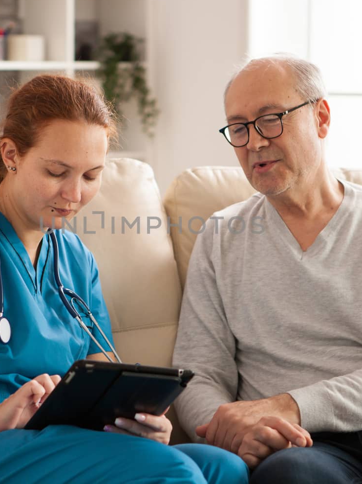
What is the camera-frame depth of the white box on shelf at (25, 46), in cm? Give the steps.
Edges: (6, 47), (45, 47)
Physical size across the view ≈ 17.9 cm
Size in the image = 45 − 6 = 39 px
Focal length ≈ 860 px
Distance from the camera = focal length × physical size / size in the image = 860 × 17.9 / 39 = 394.7 cm
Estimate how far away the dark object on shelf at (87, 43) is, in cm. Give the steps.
Edges: (87, 20), (87, 61)
Physical size across the view ≈ 21.1 cm
Size in the image = 61 − 20 = 41 px
Distance from the camera = focal length × physical size / size in the image = 860 × 21.1 / 41 = 442.6 cm
